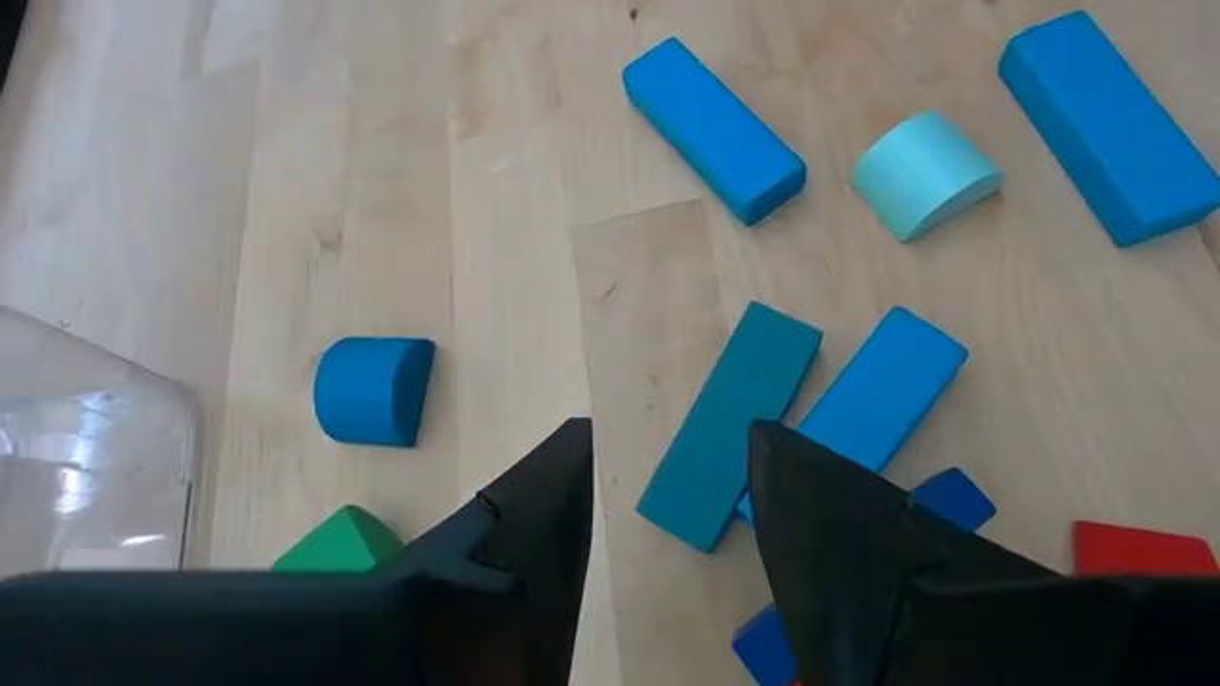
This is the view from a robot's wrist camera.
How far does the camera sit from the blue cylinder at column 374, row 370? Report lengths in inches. 8 inches
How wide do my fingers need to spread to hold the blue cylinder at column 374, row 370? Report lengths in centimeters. 4 centimeters
